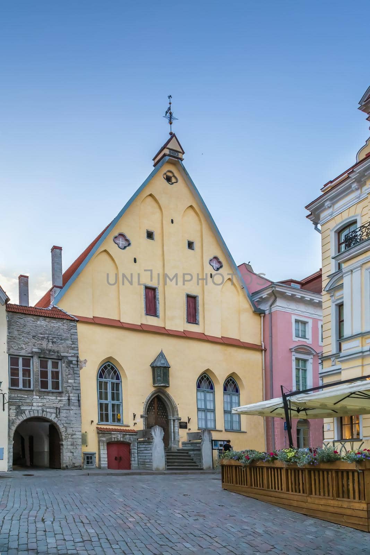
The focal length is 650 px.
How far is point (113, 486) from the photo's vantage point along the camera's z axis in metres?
17.2

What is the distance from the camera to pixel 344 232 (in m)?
24.2

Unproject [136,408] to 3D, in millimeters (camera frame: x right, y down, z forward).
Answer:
(-2056, 5559, 27562)

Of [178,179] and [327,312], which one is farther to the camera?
[178,179]

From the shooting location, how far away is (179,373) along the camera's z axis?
29328mm

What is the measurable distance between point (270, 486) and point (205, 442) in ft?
39.0

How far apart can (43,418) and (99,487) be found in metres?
8.18

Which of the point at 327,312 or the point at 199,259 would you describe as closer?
the point at 327,312

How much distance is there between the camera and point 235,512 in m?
13.5

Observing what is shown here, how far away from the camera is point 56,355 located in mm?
25219

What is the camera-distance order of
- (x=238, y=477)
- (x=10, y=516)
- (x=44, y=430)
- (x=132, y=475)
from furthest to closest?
(x=44, y=430) → (x=132, y=475) → (x=238, y=477) → (x=10, y=516)

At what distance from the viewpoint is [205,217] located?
32.8 metres

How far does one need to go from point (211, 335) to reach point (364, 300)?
36.9 feet

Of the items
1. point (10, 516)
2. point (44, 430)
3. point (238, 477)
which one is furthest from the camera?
point (44, 430)

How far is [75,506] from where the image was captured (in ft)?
44.4

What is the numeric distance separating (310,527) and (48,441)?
57.6 ft

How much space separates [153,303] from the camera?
2991 cm

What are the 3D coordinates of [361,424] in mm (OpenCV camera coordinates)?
(5740, 4756, 21125)

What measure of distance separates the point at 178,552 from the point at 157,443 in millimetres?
15156

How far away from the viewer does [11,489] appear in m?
16.2

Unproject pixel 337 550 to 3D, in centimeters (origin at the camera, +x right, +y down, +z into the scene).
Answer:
(251, 450, 1073)

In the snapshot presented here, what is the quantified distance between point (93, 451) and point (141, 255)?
29.9 feet

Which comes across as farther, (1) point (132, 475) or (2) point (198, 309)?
(2) point (198, 309)
